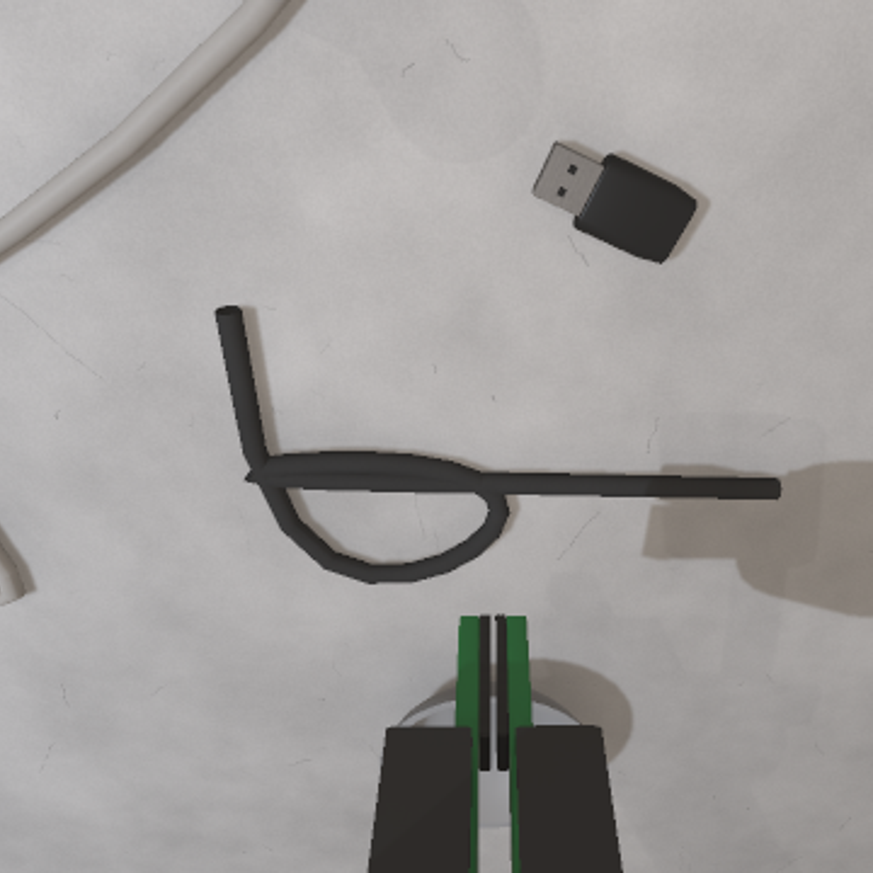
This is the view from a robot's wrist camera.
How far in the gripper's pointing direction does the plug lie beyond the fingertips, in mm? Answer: about 65 millimeters
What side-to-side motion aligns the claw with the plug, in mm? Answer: right 28 millimeters
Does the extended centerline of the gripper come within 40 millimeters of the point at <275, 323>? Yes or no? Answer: no
